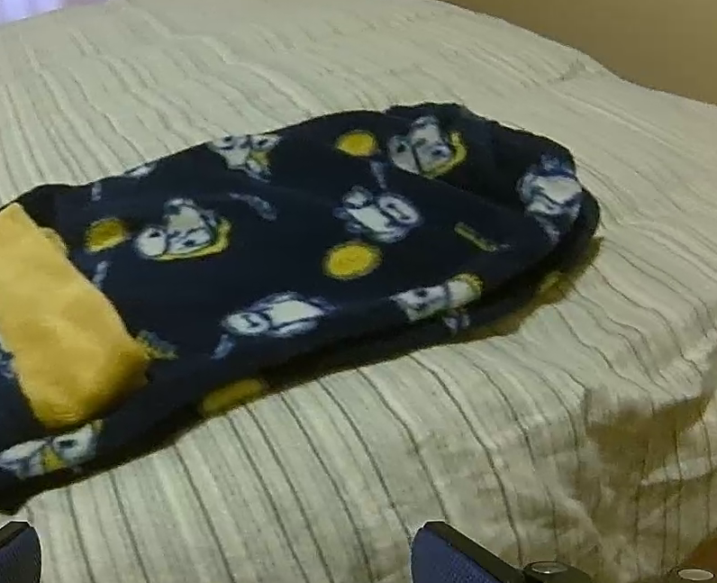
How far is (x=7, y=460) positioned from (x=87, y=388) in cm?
4.8

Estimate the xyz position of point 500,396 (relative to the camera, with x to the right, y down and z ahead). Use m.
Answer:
(0.066, 0.047, 0.301)

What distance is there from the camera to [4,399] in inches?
10.28

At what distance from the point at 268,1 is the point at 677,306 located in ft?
3.349

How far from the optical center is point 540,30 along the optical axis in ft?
6.140

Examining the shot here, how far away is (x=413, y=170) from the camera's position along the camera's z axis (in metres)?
0.456

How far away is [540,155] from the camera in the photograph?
42.7cm

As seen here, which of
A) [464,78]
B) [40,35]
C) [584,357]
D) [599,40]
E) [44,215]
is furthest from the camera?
[599,40]

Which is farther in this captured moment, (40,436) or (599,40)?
(599,40)

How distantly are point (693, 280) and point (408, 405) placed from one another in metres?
0.230

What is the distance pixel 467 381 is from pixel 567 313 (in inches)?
4.17

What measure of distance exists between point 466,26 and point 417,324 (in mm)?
769

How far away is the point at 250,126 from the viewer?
26.23 inches

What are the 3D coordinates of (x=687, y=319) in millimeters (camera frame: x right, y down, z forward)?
(199, 11, 367)

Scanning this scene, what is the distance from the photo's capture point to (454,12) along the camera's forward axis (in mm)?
1037

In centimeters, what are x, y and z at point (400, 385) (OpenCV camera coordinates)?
(1.9, 4.2, 30.4)

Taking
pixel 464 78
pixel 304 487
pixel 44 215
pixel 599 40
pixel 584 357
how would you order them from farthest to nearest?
pixel 599 40
pixel 464 78
pixel 44 215
pixel 584 357
pixel 304 487

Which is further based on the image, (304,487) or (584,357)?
(584,357)

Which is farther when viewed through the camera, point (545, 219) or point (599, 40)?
point (599, 40)

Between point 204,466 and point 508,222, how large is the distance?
0.244 metres

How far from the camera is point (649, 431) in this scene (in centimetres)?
32.7

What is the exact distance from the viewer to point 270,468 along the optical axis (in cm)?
26.2

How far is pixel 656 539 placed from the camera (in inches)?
13.47
